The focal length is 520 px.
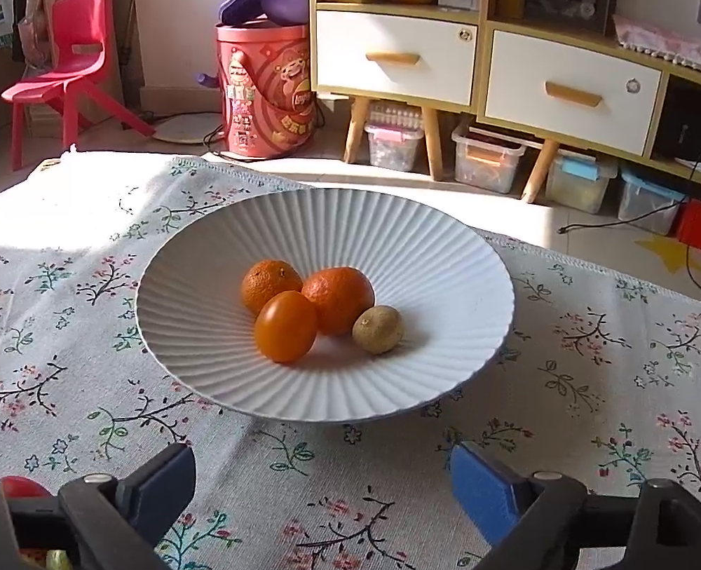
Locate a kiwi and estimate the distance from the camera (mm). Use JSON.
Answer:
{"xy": [378, 329], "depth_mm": 267}

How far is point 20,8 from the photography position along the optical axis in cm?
125.7

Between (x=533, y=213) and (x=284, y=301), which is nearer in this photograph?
(x=284, y=301)

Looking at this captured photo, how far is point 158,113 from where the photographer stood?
1644 millimetres

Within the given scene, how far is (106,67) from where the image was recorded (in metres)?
1.259

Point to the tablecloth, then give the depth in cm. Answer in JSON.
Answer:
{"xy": [643, 387], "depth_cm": 28.5}

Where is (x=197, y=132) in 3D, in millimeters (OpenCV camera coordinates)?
(-442, -453, 1443)

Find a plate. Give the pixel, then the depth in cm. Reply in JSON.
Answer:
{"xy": [327, 219], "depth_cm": 36.0}

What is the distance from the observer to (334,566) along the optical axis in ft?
0.635

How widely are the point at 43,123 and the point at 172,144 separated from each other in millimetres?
521

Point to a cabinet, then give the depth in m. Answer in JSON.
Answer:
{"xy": [467, 43], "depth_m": 0.990}

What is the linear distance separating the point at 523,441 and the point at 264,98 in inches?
45.51

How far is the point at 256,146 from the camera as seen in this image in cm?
129.7

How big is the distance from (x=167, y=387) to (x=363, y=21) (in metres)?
1.004

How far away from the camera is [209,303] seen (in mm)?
297

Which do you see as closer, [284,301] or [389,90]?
[284,301]

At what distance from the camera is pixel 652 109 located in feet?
2.970

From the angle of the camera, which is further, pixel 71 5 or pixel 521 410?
pixel 71 5

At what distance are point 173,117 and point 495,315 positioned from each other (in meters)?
1.565

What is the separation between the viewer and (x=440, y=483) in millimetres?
231

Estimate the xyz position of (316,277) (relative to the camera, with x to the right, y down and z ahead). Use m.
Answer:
(-0.019, -0.004, 0.287)
